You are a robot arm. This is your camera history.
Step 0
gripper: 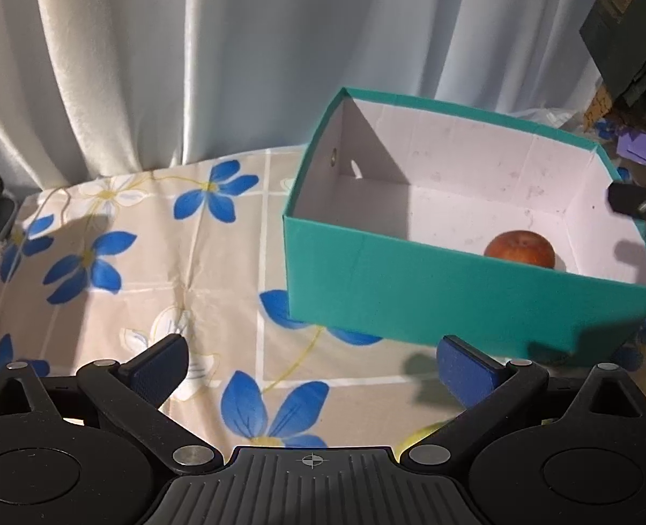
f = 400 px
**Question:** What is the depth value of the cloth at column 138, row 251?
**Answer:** 36.0 centimeters

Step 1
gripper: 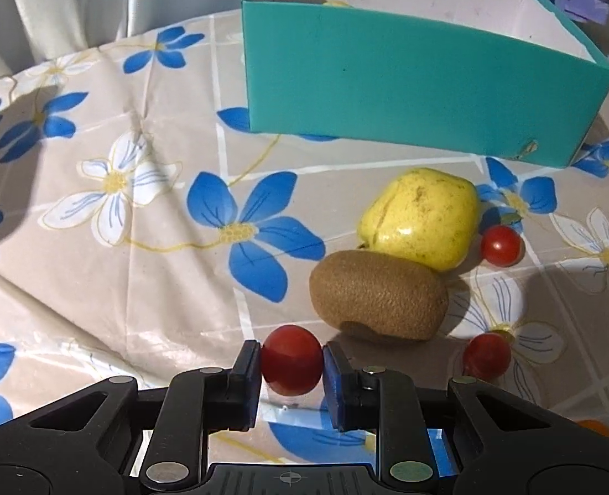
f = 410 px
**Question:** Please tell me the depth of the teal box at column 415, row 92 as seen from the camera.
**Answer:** 27.5 centimeters

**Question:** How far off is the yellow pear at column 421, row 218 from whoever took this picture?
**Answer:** 20.7 centimeters

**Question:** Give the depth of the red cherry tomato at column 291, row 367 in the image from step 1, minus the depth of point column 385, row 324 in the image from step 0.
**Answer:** -15.8 centimeters

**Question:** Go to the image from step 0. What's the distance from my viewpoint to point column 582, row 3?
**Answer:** 41.0 centimeters

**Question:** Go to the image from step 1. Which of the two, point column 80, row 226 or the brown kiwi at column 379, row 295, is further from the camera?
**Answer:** point column 80, row 226

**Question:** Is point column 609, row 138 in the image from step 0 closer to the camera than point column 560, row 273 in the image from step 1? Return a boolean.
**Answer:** false

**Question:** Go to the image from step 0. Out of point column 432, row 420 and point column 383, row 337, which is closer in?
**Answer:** point column 432, row 420

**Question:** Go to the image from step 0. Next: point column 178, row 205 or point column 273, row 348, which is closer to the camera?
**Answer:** point column 273, row 348

